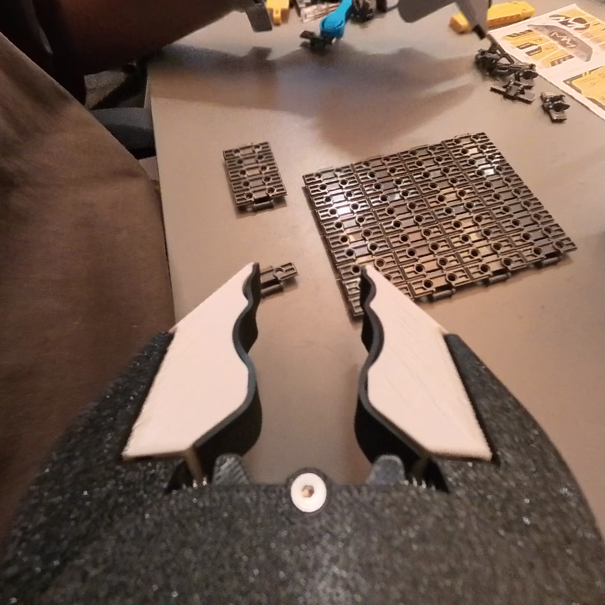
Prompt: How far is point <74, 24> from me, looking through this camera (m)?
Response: 0.276 meters.

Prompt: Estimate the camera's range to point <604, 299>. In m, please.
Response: 0.180 meters.

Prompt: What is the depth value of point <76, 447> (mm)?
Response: 65 millimeters.

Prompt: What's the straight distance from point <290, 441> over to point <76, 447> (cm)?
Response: 11.1 centimeters.

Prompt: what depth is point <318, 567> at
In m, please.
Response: 0.044 meters.

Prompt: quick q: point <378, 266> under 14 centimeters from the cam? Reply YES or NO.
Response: NO.

